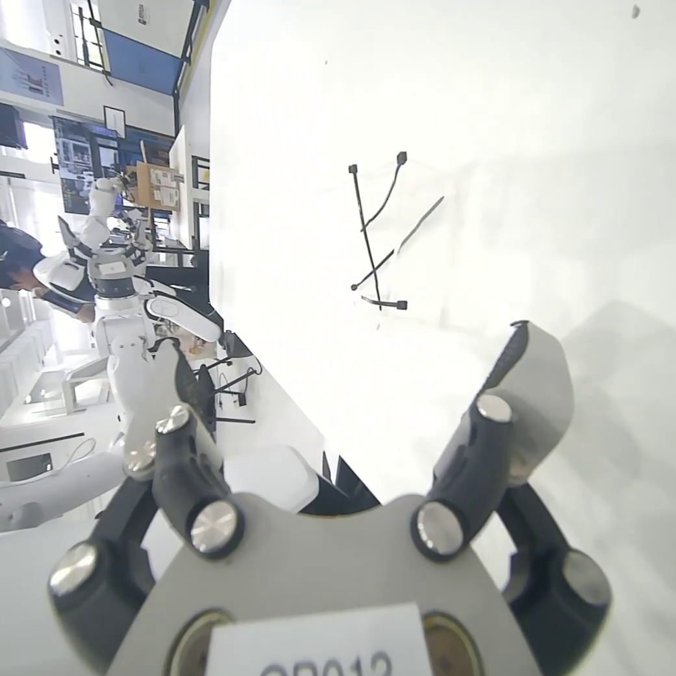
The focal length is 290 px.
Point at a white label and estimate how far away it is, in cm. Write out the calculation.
Position in the image: (376, 646)
Edges: (210, 644), (425, 644)
Size in pixels = 425 - 210 = 215 px
Actual size: about 3.2 cm
Depth = focal length * actual size / size in pixels = 290 * 3.2 / 215 = 4.3 cm
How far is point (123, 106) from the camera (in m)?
3.733
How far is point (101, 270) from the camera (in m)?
0.567
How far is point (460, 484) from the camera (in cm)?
6.5
